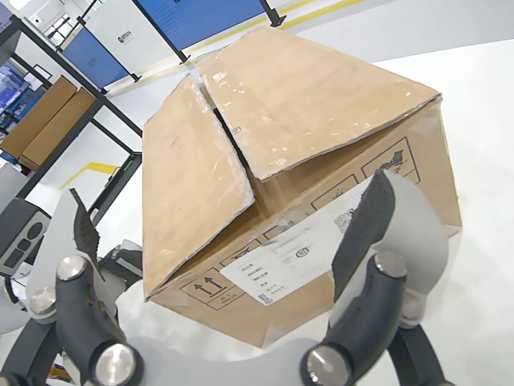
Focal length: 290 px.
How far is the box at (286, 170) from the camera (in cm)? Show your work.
True size ~ 23.8 cm
Endpoints: (143, 259), (424, 86)
Apparent size = sqrt((424 - 143)**2 + (259 - 86)**2) = 330 px
Depth = focal length * true size / apparent size = 290 * 23.8 / 330 = 20.9 cm
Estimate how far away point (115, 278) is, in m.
0.29
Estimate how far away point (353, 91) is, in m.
0.20
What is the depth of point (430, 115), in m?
0.18
